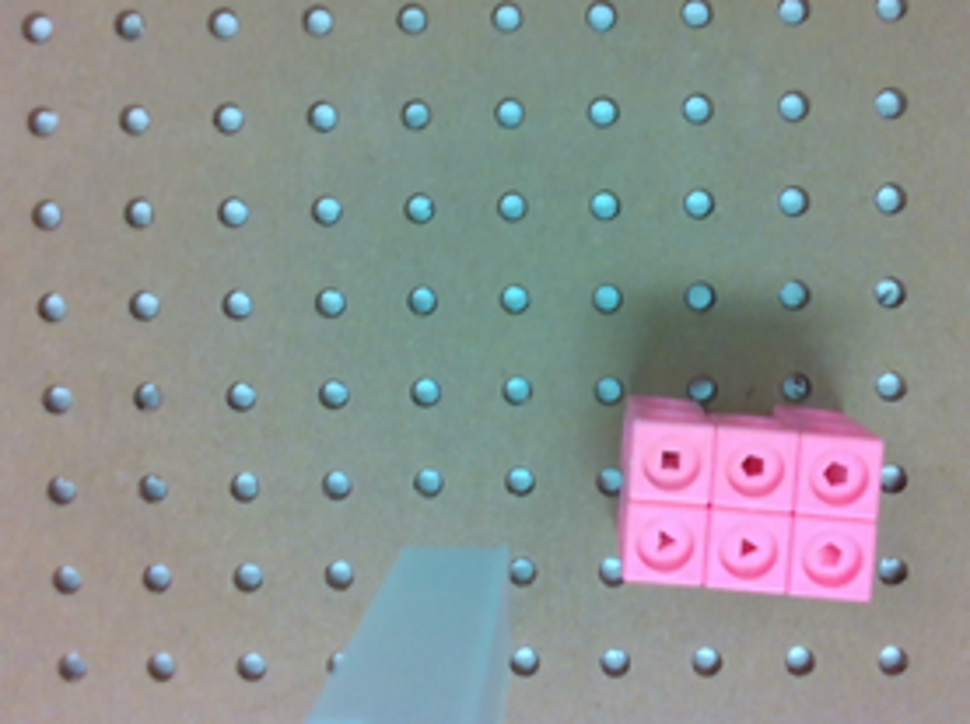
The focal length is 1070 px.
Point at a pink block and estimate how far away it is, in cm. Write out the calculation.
Pixel: (835, 550)
Edge pixels: (791, 555), (875, 563)
Apparent size = sqrt((875 - 791)**2 + (563 - 555)**2) = 84 px
Actual size ~ 2.0 cm
Depth = focal length * actual size / apparent size = 1070 * 2.0 / 84 = 25.5 cm
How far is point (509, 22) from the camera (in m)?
0.29
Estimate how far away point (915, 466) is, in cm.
29.2
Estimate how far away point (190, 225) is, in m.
0.29
